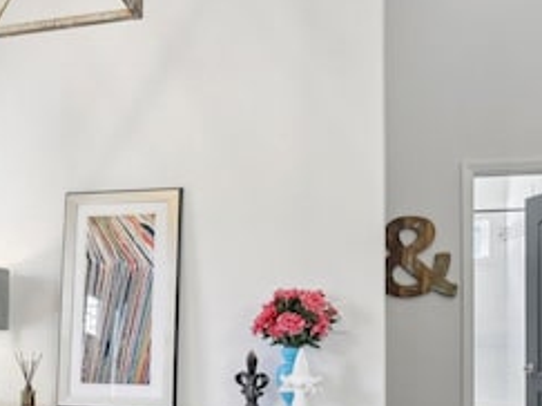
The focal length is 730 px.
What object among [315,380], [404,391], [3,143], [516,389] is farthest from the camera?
[516,389]

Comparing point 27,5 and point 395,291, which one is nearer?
point 27,5

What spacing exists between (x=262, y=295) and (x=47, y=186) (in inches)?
42.4

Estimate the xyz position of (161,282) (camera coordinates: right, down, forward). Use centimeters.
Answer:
(-46, 33, 301)

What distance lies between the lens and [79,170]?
3.17m

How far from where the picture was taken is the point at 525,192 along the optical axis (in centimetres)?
707

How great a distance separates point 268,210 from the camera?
3.06 meters

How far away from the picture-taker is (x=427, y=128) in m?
4.63

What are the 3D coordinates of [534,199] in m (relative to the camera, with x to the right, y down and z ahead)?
(1.69, 0.01, 5.28)

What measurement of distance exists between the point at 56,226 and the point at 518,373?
5109 mm

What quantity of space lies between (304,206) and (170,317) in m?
0.71

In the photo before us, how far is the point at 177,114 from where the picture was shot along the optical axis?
10.4ft

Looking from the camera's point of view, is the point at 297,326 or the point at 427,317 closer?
the point at 297,326

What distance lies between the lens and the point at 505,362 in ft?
22.8

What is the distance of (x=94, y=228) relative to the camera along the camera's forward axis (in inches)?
122

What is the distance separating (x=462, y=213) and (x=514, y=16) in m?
1.14

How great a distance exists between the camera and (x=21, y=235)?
10.3 ft

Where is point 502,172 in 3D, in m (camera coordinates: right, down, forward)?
(1.30, -0.14, 4.60)

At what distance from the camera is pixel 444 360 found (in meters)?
4.39

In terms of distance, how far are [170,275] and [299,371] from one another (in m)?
0.71

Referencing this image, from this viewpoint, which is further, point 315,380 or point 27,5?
point 27,5

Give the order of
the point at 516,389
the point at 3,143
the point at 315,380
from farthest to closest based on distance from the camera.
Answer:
the point at 516,389 → the point at 3,143 → the point at 315,380

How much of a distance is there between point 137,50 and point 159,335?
1.24 m
